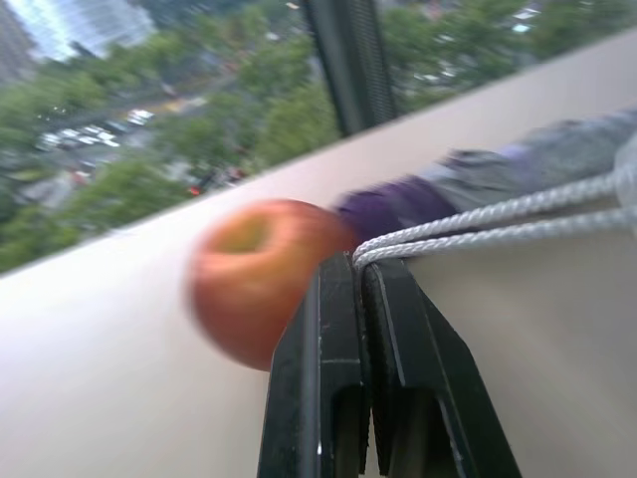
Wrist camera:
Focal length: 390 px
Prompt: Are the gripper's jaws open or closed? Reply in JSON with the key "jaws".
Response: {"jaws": "closed"}

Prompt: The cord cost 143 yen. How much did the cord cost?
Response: The cord cost 143 yen.

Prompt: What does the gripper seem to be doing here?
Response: It seems to be holding a pale cord and lifting or moving whatever is attached to it.

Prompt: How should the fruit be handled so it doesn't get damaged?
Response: Grip it gently around its sides so it doesn't bruise or roll away.

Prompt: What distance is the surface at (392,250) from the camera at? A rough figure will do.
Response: 94 mm.

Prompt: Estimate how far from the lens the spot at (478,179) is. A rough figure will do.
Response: 219 mm.

